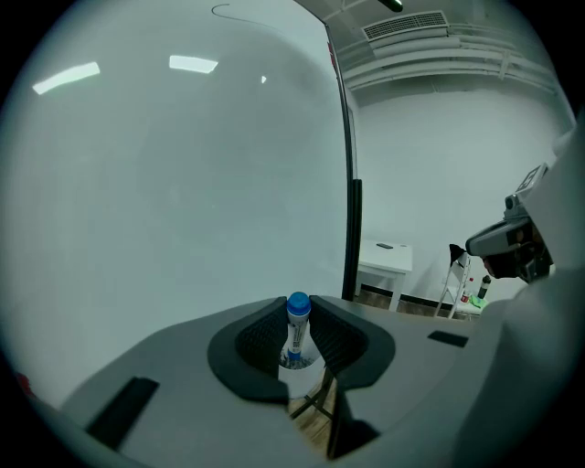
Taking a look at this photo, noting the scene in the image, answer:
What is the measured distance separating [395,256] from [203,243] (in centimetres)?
121.2

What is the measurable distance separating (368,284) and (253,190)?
191.9 centimetres

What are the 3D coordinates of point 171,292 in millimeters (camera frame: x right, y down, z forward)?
(-98, 48, 84)

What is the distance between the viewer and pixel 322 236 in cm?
20.5

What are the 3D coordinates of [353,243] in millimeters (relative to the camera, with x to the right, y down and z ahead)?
(122, 23, 267)

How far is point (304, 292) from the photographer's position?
0.192m

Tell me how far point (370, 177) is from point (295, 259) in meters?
1.638

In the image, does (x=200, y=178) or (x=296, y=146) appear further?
(x=296, y=146)

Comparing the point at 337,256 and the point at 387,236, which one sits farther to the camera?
the point at 387,236

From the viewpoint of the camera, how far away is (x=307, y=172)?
0.558 ft

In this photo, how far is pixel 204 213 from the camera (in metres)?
0.099

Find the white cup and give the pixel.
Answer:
(302, 375)

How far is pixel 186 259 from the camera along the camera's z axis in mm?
92

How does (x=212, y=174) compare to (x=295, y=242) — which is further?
(x=295, y=242)

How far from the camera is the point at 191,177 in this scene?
0.088m

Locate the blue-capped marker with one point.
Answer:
[297, 320]

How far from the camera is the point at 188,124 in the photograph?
0.077m

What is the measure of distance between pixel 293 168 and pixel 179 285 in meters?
0.164

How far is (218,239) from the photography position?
10.8 centimetres
